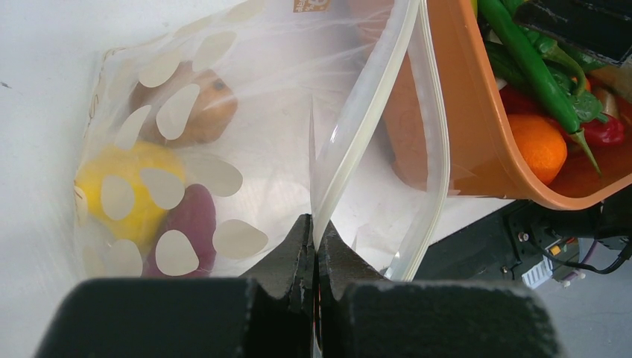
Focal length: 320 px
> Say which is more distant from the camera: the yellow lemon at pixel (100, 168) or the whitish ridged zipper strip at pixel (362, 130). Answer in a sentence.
Seen from the camera, of the yellow lemon at pixel (100, 168) and the whitish ridged zipper strip at pixel (362, 130) the further one is the yellow lemon.
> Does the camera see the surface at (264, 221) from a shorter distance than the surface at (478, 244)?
Yes
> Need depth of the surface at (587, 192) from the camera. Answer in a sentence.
The scene depth at the surface at (587, 192) is 9.9 in.
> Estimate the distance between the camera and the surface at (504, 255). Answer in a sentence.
In this image, the depth of the surface at (504, 255) is roughly 17.2 in.
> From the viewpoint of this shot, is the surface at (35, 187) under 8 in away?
No
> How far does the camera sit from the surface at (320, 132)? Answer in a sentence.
From the lens, the surface at (320, 132) is about 12.7 in away.
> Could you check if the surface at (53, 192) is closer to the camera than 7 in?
No
